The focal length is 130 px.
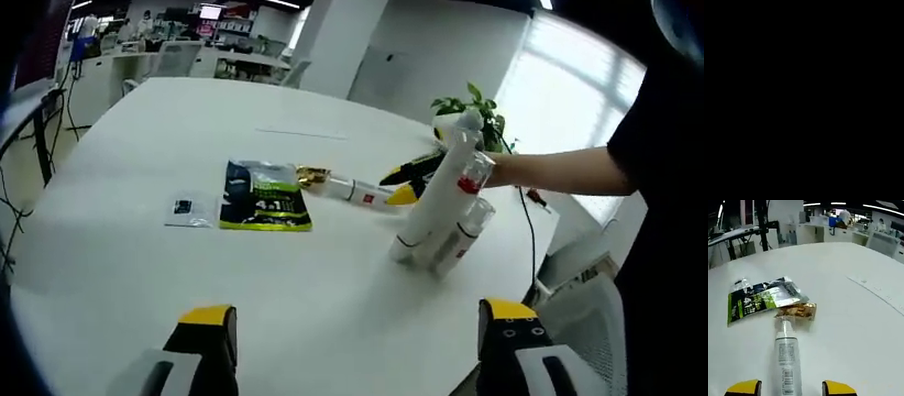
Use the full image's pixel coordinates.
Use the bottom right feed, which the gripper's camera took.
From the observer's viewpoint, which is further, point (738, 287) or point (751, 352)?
point (738, 287)

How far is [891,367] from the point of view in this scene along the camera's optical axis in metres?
0.14

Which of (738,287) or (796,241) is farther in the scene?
(796,241)

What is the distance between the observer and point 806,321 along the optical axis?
21.3 cm

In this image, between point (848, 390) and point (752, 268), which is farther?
point (752, 268)

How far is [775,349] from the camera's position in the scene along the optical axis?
13.6 cm

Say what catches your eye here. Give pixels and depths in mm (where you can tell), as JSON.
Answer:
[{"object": "clear bottle", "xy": [786, 370]}, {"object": "gold wrapper", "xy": [796, 312], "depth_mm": 216}, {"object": "white table", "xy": [877, 346], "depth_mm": 174}]

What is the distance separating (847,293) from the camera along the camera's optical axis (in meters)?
0.29

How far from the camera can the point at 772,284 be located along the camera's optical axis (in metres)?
0.31

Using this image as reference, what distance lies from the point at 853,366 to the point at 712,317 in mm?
269

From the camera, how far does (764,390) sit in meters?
0.12

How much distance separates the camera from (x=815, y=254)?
54.8 cm

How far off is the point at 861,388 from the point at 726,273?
48.7cm

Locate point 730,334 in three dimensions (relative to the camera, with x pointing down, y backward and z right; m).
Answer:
(0.057, -0.181, -0.123)

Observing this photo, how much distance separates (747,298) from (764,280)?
0.287 ft

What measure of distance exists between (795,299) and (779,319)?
5.6cm

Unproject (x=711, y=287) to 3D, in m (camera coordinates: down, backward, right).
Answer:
(-0.047, -0.325, -0.287)

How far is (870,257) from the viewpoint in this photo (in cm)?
60.5
